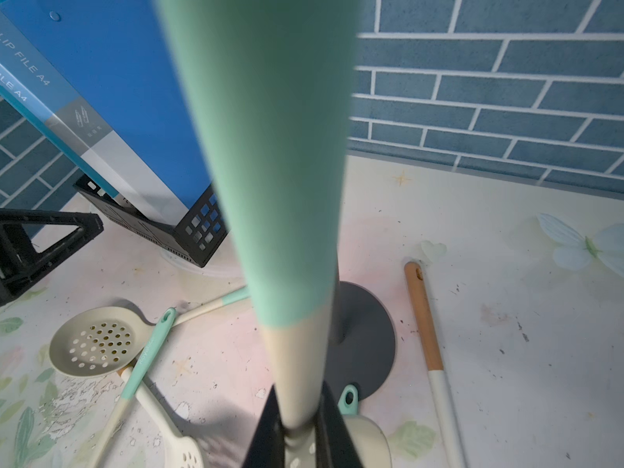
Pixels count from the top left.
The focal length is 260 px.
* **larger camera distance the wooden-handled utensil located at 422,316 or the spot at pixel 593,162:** the spot at pixel 593,162
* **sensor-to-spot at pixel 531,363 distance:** 305 millimeters
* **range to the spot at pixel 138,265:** 431 millimeters
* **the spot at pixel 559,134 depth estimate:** 384 millimeters
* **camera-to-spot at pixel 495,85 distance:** 377 millimeters
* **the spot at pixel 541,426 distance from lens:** 274 millimeters
